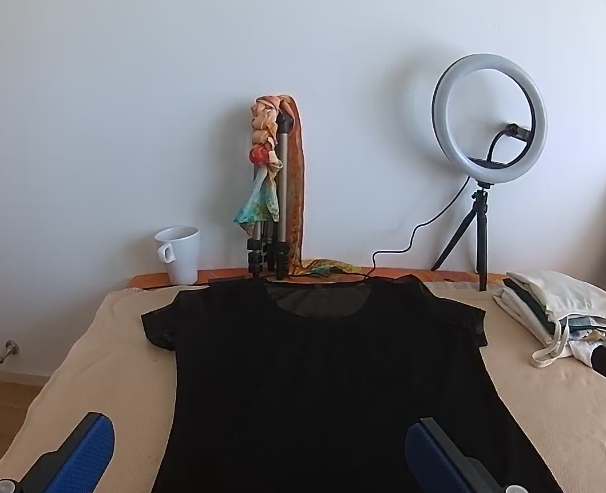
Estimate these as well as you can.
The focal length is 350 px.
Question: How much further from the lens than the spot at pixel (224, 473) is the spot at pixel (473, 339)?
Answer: About 193 mm

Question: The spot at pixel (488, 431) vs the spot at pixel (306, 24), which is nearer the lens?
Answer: The spot at pixel (488, 431)

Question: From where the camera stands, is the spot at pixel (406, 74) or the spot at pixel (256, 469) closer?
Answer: The spot at pixel (256, 469)

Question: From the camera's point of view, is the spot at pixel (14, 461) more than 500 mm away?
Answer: No

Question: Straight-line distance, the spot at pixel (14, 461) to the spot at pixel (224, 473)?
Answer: About 223 mm

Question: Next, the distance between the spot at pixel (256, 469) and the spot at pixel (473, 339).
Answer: About 338 mm

